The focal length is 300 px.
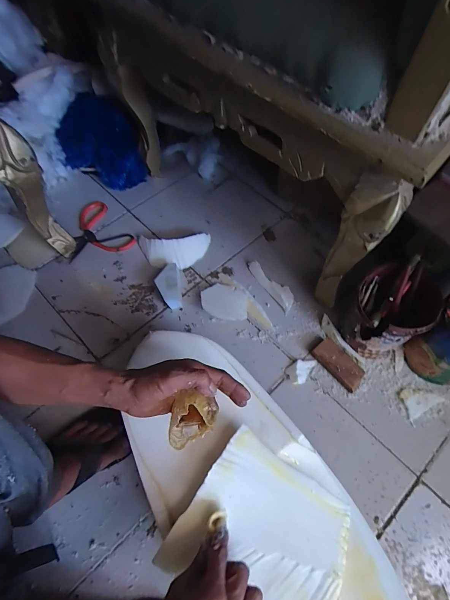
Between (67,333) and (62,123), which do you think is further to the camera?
(62,123)

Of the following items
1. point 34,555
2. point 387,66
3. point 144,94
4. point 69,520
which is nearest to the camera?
point 387,66

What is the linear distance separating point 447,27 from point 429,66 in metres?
0.029

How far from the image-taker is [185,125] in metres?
0.847

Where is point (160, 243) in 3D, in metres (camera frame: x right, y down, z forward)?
(-0.148, -0.127, 0.735)

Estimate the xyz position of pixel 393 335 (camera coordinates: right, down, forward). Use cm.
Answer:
(30.3, 6.6, 52.8)

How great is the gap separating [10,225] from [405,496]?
3.445 ft

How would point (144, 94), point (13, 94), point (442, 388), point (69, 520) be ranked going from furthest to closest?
point (13, 94), point (144, 94), point (442, 388), point (69, 520)

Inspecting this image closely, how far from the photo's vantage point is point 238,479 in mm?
395

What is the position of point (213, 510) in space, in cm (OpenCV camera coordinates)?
(-1.5, 28.4, 37.8)

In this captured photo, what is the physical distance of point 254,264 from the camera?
73.4 cm

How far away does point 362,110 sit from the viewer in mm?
389

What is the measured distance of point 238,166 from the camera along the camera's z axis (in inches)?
34.49

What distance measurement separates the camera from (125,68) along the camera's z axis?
64.3 cm

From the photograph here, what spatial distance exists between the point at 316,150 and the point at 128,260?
1.603ft

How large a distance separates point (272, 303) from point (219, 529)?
17.98 inches

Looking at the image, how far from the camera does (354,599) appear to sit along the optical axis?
0.352 meters

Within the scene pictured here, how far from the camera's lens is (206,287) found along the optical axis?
2.320ft

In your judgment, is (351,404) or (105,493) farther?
(351,404)

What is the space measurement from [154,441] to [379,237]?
45.7 centimetres

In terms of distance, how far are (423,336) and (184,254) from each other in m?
0.543

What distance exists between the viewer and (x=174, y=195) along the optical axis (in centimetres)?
88.4

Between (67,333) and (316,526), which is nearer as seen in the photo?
(316,526)
